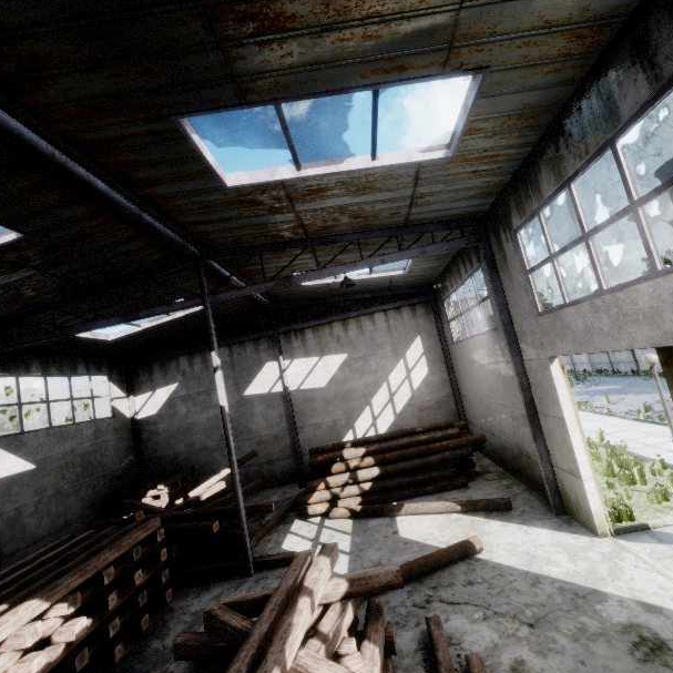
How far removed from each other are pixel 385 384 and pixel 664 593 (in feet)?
39.5

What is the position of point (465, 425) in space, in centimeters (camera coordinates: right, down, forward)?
(487, 334, 1336)

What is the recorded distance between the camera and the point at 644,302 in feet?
16.0

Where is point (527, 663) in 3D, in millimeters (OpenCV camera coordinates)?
(2665, 4557, 4970)

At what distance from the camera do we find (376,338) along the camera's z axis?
57.1 feet

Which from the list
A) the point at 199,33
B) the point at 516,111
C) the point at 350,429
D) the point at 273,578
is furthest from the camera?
the point at 350,429

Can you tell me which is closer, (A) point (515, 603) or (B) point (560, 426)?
(A) point (515, 603)

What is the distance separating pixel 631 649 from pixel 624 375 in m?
29.5

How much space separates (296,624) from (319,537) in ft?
23.4

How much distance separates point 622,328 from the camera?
5.40 metres

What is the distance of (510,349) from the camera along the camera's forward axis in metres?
9.16

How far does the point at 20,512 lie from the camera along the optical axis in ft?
39.0

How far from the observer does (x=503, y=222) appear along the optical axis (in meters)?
8.46

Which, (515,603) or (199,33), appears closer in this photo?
(199,33)

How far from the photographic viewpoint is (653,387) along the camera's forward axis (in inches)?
834

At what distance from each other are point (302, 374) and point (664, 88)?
15.4 m

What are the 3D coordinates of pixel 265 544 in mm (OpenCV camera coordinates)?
(-2124, 6277, 10856)

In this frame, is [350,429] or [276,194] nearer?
[276,194]

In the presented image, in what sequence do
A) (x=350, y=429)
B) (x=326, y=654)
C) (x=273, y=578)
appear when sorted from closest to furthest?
(x=326, y=654) → (x=273, y=578) → (x=350, y=429)

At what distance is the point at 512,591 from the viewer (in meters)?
6.45

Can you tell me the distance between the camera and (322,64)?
4441mm

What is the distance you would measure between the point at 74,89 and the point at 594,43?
6690mm

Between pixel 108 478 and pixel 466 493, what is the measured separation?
14.8 meters
